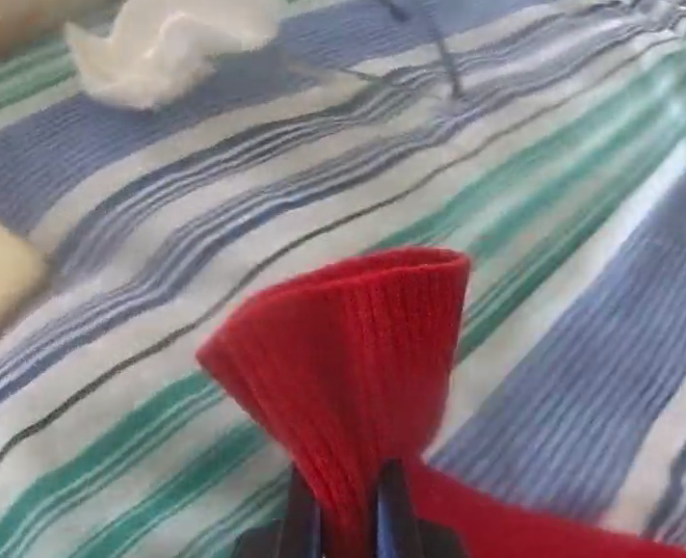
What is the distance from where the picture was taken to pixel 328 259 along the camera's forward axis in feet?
0.593

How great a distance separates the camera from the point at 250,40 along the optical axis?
0.197 metres

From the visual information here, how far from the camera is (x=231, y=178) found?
194 millimetres

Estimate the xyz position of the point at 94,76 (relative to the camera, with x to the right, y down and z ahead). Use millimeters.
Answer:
(-90, -75, 196)

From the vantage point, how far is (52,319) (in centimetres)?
14.9

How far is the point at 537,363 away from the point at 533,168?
95mm

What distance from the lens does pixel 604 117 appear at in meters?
0.276

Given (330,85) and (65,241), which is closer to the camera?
(65,241)

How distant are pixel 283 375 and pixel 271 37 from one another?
0.143 metres

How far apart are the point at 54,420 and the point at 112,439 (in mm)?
16

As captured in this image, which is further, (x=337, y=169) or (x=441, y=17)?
(x=441, y=17)

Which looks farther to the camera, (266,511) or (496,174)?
(496,174)

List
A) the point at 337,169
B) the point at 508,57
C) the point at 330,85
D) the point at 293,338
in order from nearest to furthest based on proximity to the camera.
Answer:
1. the point at 293,338
2. the point at 337,169
3. the point at 330,85
4. the point at 508,57

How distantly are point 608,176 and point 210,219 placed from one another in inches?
6.81

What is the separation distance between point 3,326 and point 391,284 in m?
0.108

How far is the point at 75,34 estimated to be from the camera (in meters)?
0.203

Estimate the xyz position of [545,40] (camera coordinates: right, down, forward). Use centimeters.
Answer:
(11.8, -14.1, 31.5)

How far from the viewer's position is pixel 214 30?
193mm

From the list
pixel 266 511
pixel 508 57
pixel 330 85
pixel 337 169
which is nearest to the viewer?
pixel 266 511

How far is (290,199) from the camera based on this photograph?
0.194m

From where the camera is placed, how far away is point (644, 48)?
1.160ft

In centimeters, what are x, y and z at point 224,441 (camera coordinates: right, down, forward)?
(-2.9, 3.9, 13.9)

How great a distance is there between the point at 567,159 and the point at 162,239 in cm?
17.3
